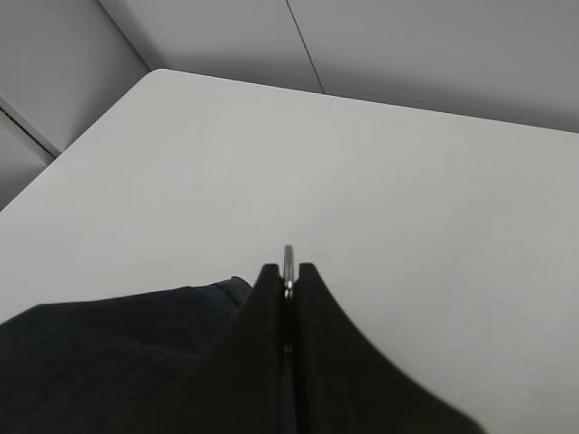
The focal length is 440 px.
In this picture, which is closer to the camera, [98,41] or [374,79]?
[374,79]

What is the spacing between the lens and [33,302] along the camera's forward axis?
508mm

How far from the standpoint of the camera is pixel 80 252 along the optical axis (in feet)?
1.754

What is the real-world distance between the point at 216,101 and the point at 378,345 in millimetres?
436

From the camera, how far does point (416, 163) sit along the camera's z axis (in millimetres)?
416

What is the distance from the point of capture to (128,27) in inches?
30.33

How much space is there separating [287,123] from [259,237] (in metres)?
0.167

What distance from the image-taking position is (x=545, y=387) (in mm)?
264

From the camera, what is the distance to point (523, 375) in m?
0.273

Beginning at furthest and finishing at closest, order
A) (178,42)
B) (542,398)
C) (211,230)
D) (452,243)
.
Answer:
(178,42) > (211,230) > (452,243) > (542,398)

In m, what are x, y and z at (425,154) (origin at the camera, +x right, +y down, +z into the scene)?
(0.127, -0.044, 0.420)

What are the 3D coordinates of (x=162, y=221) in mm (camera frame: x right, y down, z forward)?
(-148, 24, 511)

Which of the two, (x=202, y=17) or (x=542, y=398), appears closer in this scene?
(x=542, y=398)

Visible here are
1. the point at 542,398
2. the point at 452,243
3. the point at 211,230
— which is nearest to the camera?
the point at 542,398

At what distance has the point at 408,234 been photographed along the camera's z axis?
37.1cm

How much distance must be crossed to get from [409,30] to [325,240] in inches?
8.56

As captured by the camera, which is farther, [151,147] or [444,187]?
[151,147]

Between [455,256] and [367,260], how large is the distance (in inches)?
2.70

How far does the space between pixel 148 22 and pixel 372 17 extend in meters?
0.427

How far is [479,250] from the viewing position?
1.107 feet

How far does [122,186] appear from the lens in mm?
592

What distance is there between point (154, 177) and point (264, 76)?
0.219m

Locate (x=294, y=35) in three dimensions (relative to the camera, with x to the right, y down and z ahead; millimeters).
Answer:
(4, -200, 538)
